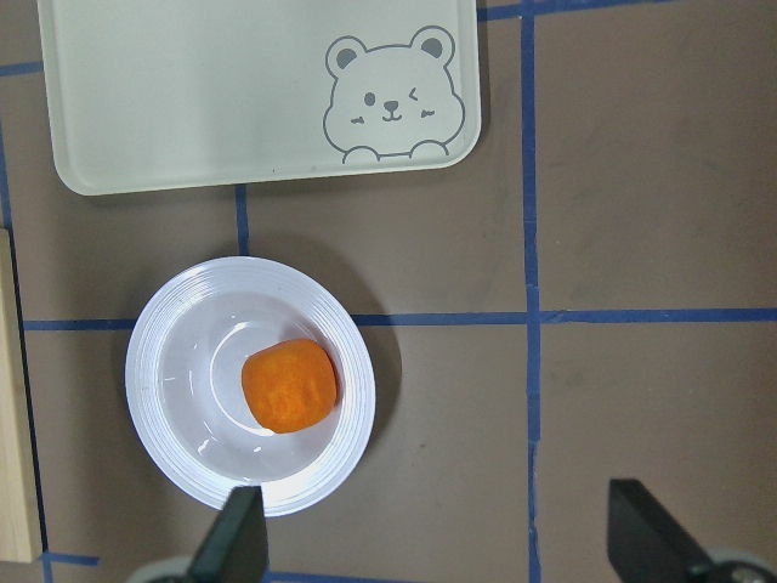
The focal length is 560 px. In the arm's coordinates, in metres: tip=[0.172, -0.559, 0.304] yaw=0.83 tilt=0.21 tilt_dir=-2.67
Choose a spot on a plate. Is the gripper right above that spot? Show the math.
Plate: at (227, 309)
Going straight down, the gripper lands at: (480, 345)
Error right in the picture ≈ -0.212 m
Error up in the picture ≈ 0.035 m
Picture right, in the arm's axes = (cos(yaw), sin(yaw)) = (cos(0.83), sin(0.83)) = (0.675, 0.738)
Picture up, in the arm's axes = (-sin(yaw), cos(yaw)) = (-0.738, 0.675)
Move = error right * picture right + error up * picture up = -0.212 * (0.675, 0.738) + 0.035 * (-0.738, 0.675) = (-0.169, -0.133) m
Goal = tip + move = (0.172, -0.559) + (-0.169, -0.133) = (0.003, -0.692) m
Distance to move = sqrt((-0.169)^2 + (-0.133)^2) = 0.215 m
Lined up (within 0.02 m)? 0.215 >= 0.02, so no
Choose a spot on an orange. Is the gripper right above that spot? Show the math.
Orange: at (289, 385)
Going straight down, the gripper lands at: (480, 345)
Error right in the picture ≈ -0.140 m
Error up in the picture ≈ -0.021 m
Picture right, in the arm's axes = (cos(yaw), sin(yaw)) = (cos(0.83), sin(0.83)) = (0.675, 0.738)
Picture up, in the arm's axes = (-sin(yaw), cos(yaw)) = (-0.738, 0.675)
Move = error right * picture right + error up * picture up = -0.140 * (0.675, 0.738) + (-0.021) * (-0.738, 0.675) = (-0.079, -0.117) m
Goal = tip + move = (0.172, -0.559) + (-0.079, -0.117) = (0.093, -0.676) m
Distance to move = sqrt((-0.079)^2 + (-0.117)^2) = 0.141 m
Lined up (within 0.02 m)? 0.141 >= 0.02, so no
